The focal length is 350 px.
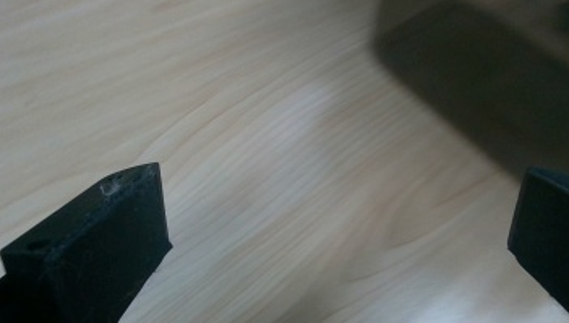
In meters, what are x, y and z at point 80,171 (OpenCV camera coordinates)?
(-0.107, 0.005, 0.188)

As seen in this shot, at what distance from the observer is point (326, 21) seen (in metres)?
0.26

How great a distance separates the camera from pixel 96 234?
0.209ft

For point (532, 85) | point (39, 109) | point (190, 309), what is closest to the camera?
point (190, 309)

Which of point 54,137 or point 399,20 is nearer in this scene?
point 54,137

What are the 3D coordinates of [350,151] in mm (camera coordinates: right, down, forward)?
(39, -6, 203)

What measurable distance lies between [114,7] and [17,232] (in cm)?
16.4

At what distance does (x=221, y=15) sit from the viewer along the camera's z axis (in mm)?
255

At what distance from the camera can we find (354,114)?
217 millimetres

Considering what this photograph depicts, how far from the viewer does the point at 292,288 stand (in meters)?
0.16

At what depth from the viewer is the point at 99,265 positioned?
0.06 meters

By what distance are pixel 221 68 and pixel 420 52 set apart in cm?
14.1

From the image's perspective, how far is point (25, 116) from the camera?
0.668ft

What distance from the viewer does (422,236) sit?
0.18 meters

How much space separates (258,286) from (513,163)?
16.6 centimetres

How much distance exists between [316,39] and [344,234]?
0.468 feet

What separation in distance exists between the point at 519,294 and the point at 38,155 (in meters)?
0.26

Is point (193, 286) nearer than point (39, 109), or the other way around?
point (193, 286)

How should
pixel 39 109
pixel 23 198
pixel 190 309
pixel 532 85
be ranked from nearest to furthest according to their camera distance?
pixel 190 309 < pixel 23 198 < pixel 39 109 < pixel 532 85

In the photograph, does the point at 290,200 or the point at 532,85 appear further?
the point at 532,85

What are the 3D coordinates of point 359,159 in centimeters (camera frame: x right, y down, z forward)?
(4.3, -0.1, 20.1)

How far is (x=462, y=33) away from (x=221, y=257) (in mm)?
238

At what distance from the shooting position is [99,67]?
225 mm
